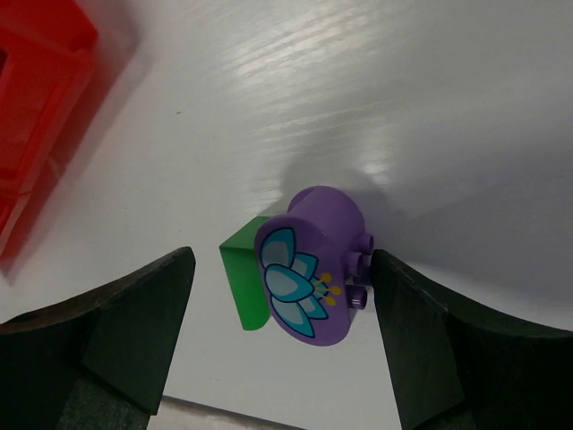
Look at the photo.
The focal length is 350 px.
**Question:** Does the green lego at (240, 280) lie left or right of the jaws?
**Answer:** Left.

**Question:** What's the lateral misalignment of the purple lego at (318, 260) relative to the jaws (cm)?
**Answer:** Right: 1.4 centimeters.

